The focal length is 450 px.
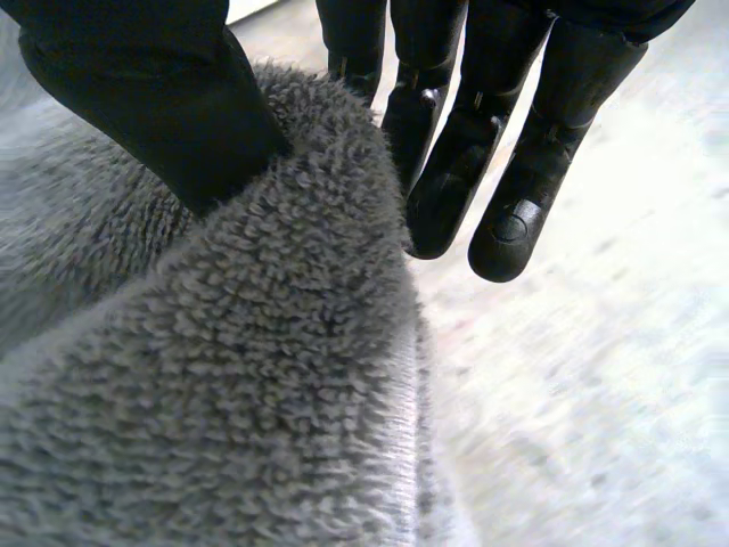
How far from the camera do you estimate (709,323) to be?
1.852ft

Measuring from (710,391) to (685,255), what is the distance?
19.0cm

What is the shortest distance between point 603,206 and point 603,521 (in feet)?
1.38

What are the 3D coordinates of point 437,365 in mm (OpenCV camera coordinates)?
(95, 117, 549)

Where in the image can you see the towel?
(227, 388)

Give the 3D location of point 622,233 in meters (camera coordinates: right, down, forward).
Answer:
(0.374, -0.053, 0.637)

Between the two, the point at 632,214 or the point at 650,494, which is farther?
the point at 632,214

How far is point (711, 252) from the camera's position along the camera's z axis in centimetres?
61.5

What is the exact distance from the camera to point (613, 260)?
2.022 feet

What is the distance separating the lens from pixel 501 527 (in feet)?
1.52

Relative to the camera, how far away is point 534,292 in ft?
1.95

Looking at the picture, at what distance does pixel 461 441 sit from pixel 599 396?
0.17 meters

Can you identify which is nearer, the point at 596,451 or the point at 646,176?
the point at 596,451

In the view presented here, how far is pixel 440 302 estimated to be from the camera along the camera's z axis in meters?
0.59

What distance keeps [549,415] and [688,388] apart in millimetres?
172

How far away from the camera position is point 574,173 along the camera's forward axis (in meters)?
0.69

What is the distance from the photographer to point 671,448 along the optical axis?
0.49 metres

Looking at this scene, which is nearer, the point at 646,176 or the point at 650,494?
the point at 650,494
